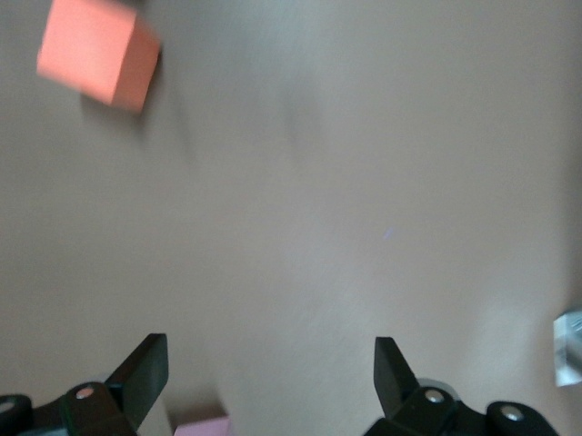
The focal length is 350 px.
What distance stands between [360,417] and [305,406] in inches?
2.50

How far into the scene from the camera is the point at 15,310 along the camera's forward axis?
35.6 centimetres

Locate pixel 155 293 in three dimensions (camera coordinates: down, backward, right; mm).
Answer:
(73, -357, -141)

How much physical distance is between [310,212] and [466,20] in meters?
0.228

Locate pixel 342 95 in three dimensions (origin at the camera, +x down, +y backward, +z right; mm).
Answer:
(-118, -330, 45)

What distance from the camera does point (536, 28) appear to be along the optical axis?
1.062 feet

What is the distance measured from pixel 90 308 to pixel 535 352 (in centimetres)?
47.4

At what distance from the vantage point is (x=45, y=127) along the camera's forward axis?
1.071 feet

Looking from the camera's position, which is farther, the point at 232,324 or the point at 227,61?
the point at 232,324

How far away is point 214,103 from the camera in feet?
1.075

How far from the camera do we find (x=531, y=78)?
1.086ft

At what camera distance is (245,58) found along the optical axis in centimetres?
32.2

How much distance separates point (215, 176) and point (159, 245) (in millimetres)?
90

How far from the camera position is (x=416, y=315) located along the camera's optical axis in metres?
0.370

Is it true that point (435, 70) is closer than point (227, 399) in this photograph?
Yes

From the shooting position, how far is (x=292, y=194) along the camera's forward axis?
0.345 meters

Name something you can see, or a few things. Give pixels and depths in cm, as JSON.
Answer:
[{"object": "loose orange block", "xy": [99, 59], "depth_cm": 26.3}]

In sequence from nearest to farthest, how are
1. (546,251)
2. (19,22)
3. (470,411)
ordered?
1. (470,411)
2. (19,22)
3. (546,251)
